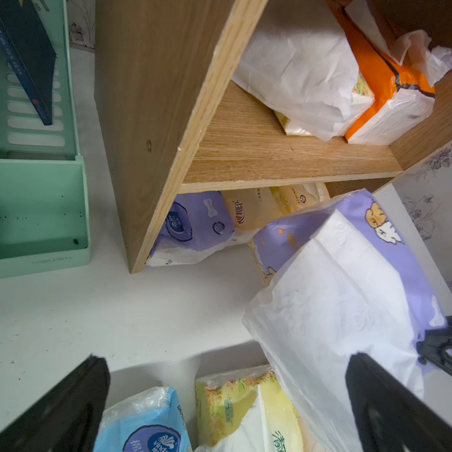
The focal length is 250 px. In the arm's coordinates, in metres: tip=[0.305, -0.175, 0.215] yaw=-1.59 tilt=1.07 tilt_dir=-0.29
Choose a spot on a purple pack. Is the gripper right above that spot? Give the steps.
Purple pack: at (287, 232)
Spot straight below the gripper: (140, 377)
Error right in the image ≈ 0.066 m
Error up in the image ≈ 0.087 m
Image right, in the arm's axes = (cos(yaw), sin(yaw)) = (cos(-1.59), sin(-1.59)) = (-0.019, -1.000)
Image up, in the arm's axes = (-sin(yaw), cos(yaw)) = (1.000, -0.019)
Move = error right × image right + error up × image up = 0.066 × (-0.019, -1.000) + 0.087 × (1.000, -0.019) = (0.086, -0.068) m
Goal = tip + move = (0.305, -0.175) + (0.086, -0.068) = (0.391, -0.243) m
Length of the move = √(0.086² + (-0.068)²) = 0.110 m
Lined up (within 0.02 m)? 0.110 ≥ 0.02, so no
